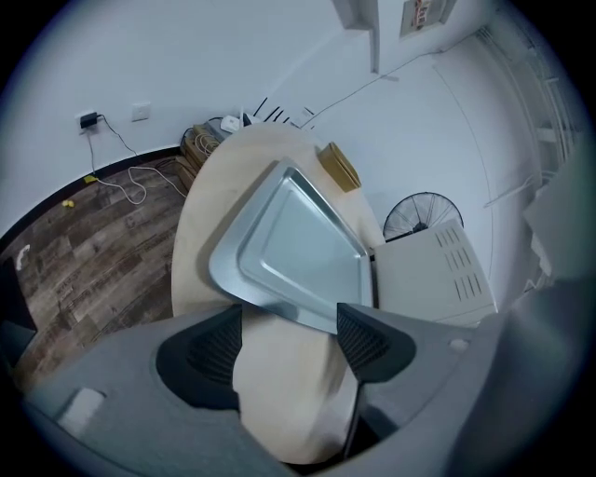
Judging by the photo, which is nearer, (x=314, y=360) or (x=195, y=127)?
(x=314, y=360)

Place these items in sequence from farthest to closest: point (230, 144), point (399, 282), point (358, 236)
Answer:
point (358, 236)
point (399, 282)
point (230, 144)

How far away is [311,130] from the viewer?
4.333 feet

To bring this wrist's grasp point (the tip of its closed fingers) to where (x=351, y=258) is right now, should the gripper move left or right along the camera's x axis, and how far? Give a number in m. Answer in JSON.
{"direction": "right", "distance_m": 0.120}

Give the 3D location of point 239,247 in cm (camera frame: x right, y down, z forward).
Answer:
(-4.5, 0.9, 11.3)

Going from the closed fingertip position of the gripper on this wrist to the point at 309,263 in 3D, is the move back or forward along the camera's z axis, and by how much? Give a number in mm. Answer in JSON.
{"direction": "forward", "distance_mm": 82}

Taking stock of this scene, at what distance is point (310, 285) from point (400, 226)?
4.653 feet

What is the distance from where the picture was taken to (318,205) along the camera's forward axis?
25.7cm

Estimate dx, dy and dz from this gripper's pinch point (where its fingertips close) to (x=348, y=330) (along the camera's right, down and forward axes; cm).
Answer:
(2.6, 0.4, -3.6)

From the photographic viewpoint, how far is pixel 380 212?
59.64 inches

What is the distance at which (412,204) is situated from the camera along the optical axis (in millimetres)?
1006

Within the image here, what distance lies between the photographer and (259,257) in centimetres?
13.7

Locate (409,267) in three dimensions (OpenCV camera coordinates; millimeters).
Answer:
(280, 76, 282)

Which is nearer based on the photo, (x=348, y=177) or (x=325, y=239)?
(x=325, y=239)

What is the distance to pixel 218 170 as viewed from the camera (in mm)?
133

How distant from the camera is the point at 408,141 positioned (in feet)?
3.331

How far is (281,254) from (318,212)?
5.22 inches

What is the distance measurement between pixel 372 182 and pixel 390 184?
0.200m

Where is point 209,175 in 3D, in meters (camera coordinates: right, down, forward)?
(-0.086, -0.062, 0.124)

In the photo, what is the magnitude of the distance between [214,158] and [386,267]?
42.2 cm

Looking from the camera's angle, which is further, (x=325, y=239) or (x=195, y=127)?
(x=195, y=127)

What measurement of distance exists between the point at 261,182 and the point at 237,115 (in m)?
1.052

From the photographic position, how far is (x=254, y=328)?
0.108 metres

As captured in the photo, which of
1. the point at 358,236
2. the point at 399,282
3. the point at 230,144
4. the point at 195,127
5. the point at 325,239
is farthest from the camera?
the point at 195,127

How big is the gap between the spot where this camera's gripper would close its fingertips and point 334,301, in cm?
11.9

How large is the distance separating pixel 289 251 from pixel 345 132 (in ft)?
5.273

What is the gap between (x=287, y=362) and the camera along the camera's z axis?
114mm
